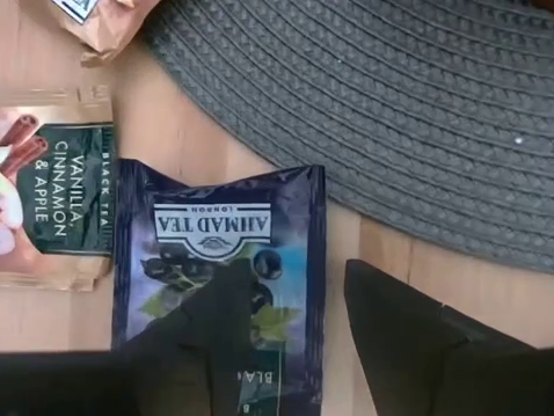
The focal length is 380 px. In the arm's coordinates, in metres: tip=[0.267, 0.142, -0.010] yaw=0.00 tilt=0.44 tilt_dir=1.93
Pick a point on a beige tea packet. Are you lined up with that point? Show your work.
Beige tea packet: pixel (103, 22)
Spot straight below the gripper: (303, 274)
Gap right in the picture ≈ -0.060 m
Gap up in the picture ≈ 0.076 m
Picture right, in the arm's axes = (cos(yaw), sin(yaw)) = (cos(0.00), sin(0.00)) = (1.000, 0.000)
Picture up, in the arm's axes = (-sin(yaw), cos(yaw)) = (0.000, 1.000)
Move = gap right · picture right + gap up · picture up = -0.060 · (1.000, 0.000) + 0.076 · (0.000, 1.000) = (-0.060, 0.076) m
Target = tip + move = (0.267, 0.142) + (-0.060, 0.076) = (0.207, 0.218) m
Distance to move = √((-0.060)² + 0.076²) = 0.097 m
Lined up (within 0.02 m)? 0.097 ≥ 0.02, so no
